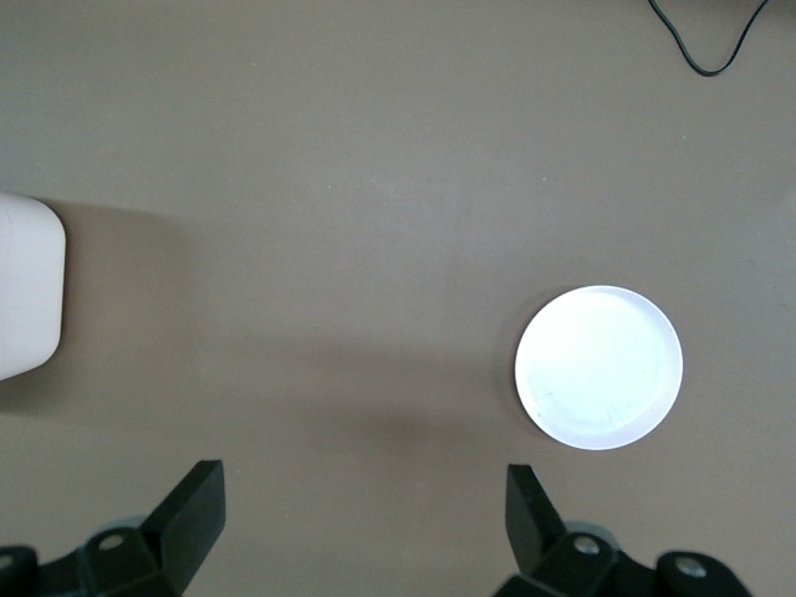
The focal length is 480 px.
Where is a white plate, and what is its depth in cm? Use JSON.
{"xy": [600, 367], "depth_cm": 54.7}
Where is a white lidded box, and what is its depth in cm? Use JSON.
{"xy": [25, 305], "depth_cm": 48.3}
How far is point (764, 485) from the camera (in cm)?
55.3
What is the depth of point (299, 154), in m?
0.539
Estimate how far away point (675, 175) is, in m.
0.531
